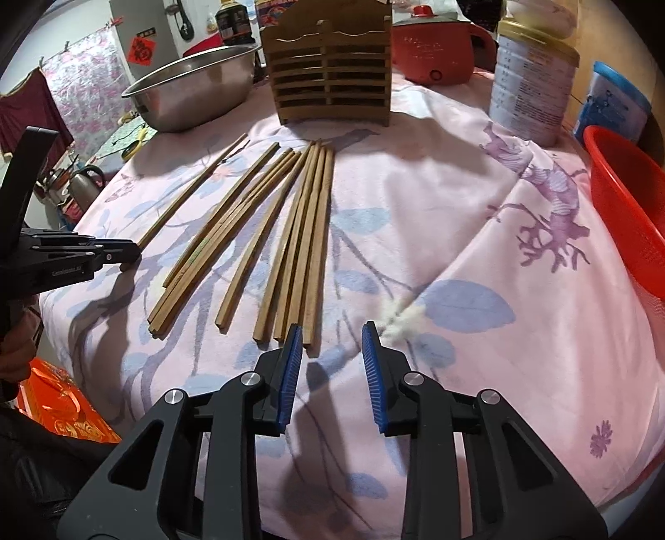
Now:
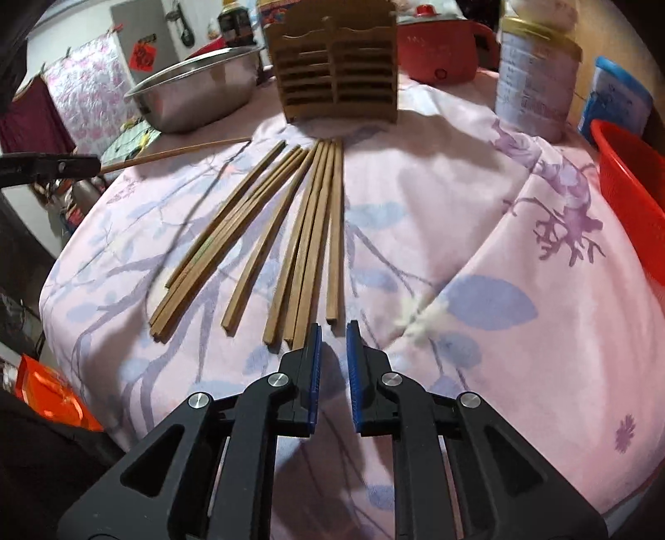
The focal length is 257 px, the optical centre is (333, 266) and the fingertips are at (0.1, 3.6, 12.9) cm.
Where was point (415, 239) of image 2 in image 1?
[397, 243]
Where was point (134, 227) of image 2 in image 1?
[132, 226]
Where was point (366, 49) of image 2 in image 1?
[359, 53]
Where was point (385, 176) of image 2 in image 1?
[373, 180]
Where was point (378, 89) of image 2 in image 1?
[370, 92]
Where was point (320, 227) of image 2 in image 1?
[309, 231]
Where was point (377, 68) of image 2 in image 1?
[369, 72]
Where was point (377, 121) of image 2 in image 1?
[369, 124]
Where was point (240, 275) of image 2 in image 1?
[233, 276]
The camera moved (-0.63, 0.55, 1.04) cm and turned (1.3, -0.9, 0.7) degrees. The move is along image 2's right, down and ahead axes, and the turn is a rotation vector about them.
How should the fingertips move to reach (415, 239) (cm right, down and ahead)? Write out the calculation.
Same point in image 1: (397, 243)
Lens distortion: small
Corrected for the turn = (397, 243) rotated by (-1.3, 0.9, -0.7) degrees = (401, 248)
Disparity in x = 401 - 415 = -14 px
Pixels from centre = 401 - 333 = 68 px
Depth = (focal length * move right - pixels from centre * move ahead) / disparity = (257 * (-0.63) - 68 * 1.04) / (-14) = (-161.91 - 70.72) / (-14) = -232.63 / (-14) = 16.6 cm
Right of the camera: about 5.5 cm
Down from the camera: about -1.8 cm
From the fingertips = (right, down, depth) - fingertips = (5.5, -1.8, 16.6) - (0.1, 3.6, 12.9) = (5.4, -5.4, 3.7) cm
Between the fingers? no
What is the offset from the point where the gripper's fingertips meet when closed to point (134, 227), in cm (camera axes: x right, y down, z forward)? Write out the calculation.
Same point in image 1: (132, 226)
Lens distortion: too large to triangulate
Depth: about 21.1 cm
Right of the camera: about -21.3 cm
Down from the camera: about -4.1 cm
From the fingertips = (right, down, depth) - fingertips = (-21.3, -4.1, 21.1) - (0.1, 3.6, 12.9) = (-21.4, -7.7, 8.2) cm
Between the fingers? no
